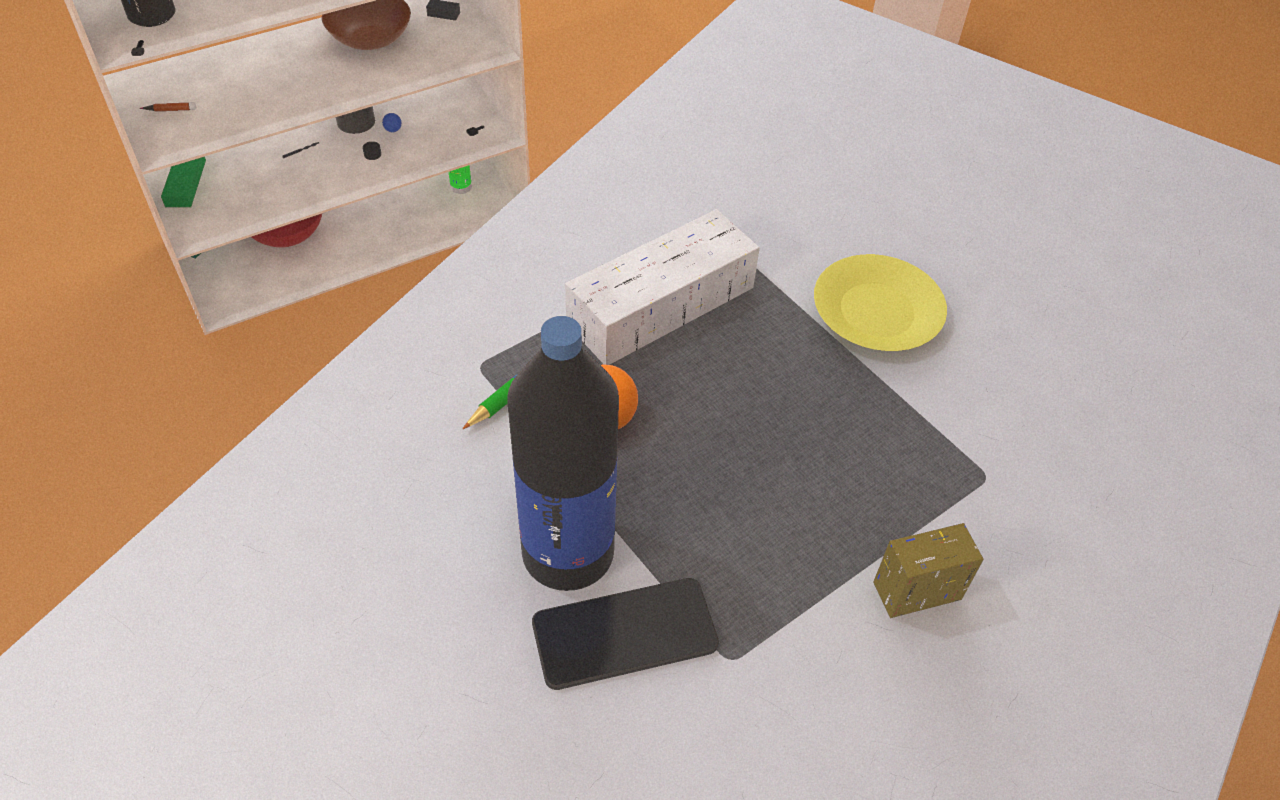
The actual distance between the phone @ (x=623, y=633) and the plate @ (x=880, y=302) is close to 51 cm.
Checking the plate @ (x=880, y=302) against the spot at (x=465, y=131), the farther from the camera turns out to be the spot at (x=465, y=131).
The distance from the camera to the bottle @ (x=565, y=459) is 86 cm.
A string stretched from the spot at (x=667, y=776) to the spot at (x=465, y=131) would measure 171 cm.
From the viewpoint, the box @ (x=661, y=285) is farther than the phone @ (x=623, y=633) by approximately 19 cm.
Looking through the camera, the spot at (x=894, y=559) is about 98 cm away.
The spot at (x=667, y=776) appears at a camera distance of 92 cm.
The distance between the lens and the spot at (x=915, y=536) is 99 cm.
